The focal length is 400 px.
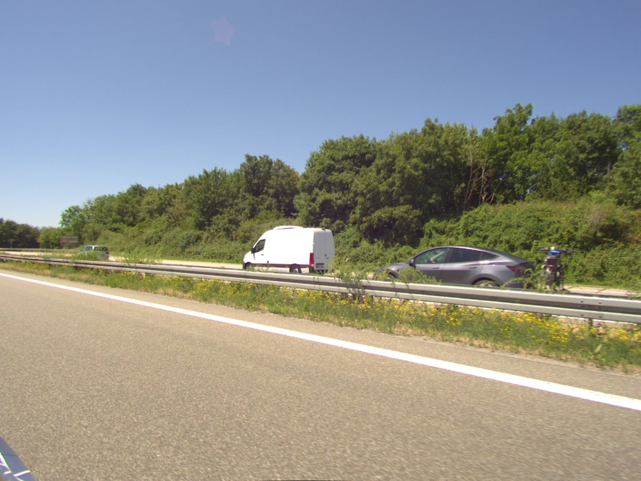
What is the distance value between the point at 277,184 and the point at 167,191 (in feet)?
99.8

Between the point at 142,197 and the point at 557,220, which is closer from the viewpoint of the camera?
the point at 557,220

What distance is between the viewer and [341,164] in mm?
41436

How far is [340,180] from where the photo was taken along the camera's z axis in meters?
39.8

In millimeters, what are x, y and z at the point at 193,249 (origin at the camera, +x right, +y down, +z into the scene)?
(-16993, 1154, 52759)

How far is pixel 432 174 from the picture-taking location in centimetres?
3293

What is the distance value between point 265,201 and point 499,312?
46877 millimetres

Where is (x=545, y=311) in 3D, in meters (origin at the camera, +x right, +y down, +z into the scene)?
(3.45, 1.06, 6.27)

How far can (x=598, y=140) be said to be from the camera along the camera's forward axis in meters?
37.0

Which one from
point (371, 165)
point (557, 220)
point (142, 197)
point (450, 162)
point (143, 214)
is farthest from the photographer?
point (142, 197)

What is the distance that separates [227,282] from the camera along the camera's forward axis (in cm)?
1192

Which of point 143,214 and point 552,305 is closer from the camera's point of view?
point 552,305

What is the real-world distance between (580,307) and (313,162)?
4512 centimetres

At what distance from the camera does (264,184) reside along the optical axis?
180 ft

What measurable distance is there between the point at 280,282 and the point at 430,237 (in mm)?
25509

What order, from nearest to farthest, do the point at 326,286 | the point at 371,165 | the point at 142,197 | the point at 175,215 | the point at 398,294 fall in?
the point at 398,294, the point at 326,286, the point at 371,165, the point at 175,215, the point at 142,197

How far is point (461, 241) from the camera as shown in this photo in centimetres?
3107

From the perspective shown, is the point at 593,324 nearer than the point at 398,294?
Yes

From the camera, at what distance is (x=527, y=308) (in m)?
6.45

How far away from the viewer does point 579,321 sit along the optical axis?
6.58 m

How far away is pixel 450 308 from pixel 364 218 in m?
27.9

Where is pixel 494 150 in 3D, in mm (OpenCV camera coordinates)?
(16669, -8349, 38919)

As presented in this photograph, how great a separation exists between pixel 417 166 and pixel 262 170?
89.2 ft
